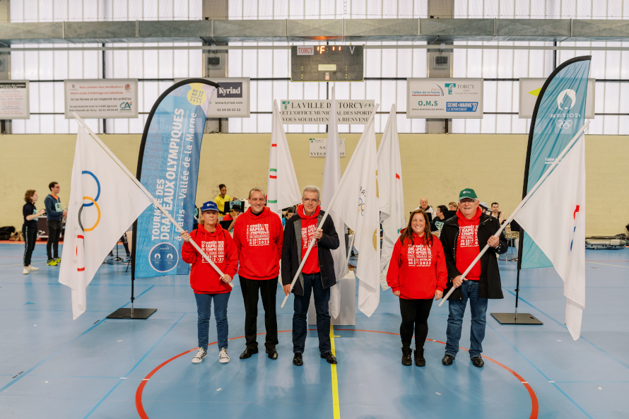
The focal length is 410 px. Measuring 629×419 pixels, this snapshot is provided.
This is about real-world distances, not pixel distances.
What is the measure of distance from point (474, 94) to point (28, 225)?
37.9 feet

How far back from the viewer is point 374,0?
540 inches

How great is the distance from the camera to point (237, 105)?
38.5 ft

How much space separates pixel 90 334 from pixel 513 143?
13.7 meters

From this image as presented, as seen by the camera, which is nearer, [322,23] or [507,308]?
[507,308]

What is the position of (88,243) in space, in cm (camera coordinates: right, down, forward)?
(-235, 35, 423)

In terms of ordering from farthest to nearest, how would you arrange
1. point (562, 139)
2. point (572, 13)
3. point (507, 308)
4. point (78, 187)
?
1. point (572, 13)
2. point (507, 308)
3. point (562, 139)
4. point (78, 187)

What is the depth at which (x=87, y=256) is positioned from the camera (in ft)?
13.8

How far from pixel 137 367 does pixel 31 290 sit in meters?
4.56

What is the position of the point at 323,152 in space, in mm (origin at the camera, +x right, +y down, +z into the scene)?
(303, -1939, 13930)

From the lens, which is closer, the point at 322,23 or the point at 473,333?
the point at 473,333

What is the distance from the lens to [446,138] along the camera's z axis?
46.0 ft

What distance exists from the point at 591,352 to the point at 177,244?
5.33 meters

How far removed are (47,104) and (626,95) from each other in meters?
20.4

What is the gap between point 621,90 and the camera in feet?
46.2

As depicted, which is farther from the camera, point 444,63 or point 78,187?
point 444,63

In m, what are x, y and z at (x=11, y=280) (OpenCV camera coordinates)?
(-6.01, 1.42, 8.06)

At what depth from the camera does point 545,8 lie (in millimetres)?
13680

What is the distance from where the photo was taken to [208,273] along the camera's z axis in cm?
427

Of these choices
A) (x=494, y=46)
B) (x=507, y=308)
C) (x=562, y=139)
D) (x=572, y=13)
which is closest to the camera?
(x=562, y=139)

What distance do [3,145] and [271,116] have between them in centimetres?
947

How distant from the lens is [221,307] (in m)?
4.35

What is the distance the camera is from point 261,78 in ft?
47.2
